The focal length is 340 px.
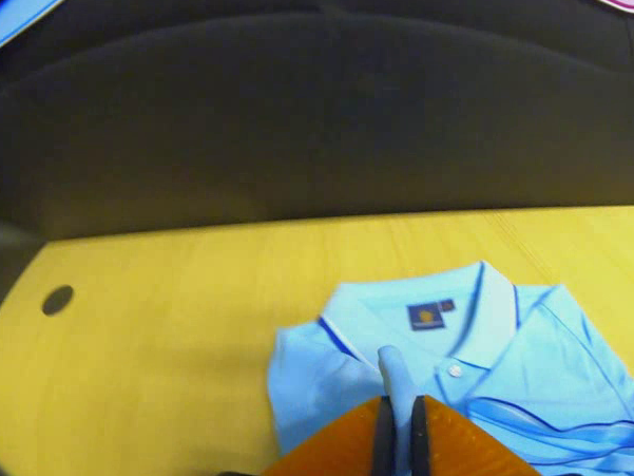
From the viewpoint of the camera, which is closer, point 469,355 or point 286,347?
point 469,355

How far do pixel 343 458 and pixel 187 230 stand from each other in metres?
0.352

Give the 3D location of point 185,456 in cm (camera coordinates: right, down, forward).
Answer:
(-9.9, 15.4, 16.4)

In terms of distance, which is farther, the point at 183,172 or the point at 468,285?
the point at 183,172

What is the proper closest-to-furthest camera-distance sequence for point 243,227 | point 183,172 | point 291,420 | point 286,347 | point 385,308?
point 291,420 < point 286,347 < point 385,308 < point 183,172 < point 243,227

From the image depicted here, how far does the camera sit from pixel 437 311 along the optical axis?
10.31 inches

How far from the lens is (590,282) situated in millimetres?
234

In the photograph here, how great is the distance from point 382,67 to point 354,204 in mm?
168

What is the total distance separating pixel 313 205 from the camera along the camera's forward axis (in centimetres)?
36.1

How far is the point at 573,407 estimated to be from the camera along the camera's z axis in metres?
0.142

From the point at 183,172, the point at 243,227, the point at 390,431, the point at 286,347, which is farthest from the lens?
the point at 243,227

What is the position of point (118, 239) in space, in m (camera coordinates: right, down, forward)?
(-0.264, -0.001, 0.388)

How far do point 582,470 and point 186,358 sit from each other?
0.283 m

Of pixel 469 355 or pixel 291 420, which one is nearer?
pixel 291 420

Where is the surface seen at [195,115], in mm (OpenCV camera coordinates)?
(-116, -122, 275)

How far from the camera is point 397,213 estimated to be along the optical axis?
36.9cm

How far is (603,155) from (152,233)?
0.559 meters

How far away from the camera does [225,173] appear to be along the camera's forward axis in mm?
327

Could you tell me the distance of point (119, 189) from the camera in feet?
1.094

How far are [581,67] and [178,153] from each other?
1.307 ft

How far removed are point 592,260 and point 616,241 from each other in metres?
0.077

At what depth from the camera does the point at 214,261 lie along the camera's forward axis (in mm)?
331

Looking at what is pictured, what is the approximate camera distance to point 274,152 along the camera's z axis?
0.309 m
